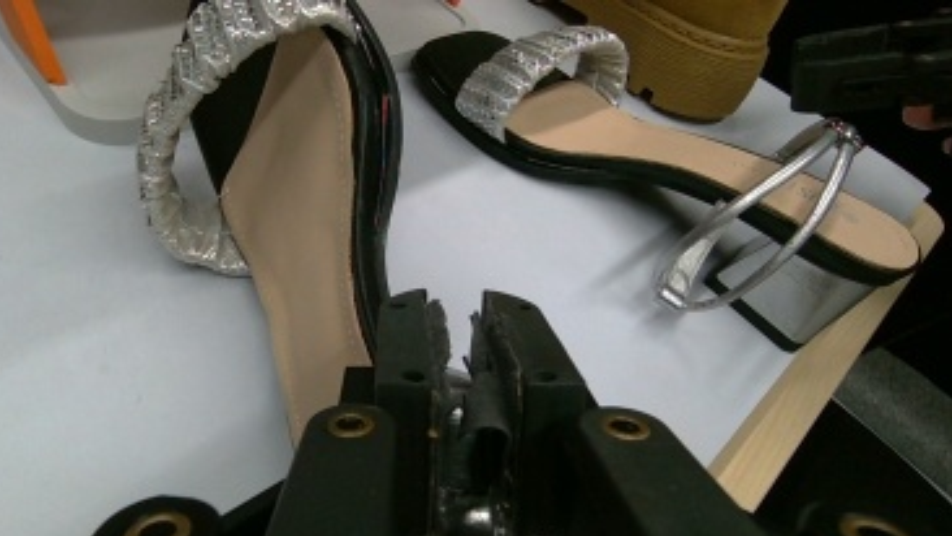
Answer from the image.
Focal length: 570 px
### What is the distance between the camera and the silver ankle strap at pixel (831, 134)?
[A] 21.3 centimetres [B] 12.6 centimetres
[A]

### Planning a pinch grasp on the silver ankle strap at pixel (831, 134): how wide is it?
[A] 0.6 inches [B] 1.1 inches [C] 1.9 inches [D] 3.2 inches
[B]

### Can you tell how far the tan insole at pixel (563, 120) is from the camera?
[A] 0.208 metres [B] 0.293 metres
[B]

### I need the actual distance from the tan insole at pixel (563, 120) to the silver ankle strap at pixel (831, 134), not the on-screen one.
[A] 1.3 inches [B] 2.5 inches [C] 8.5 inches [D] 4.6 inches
[D]

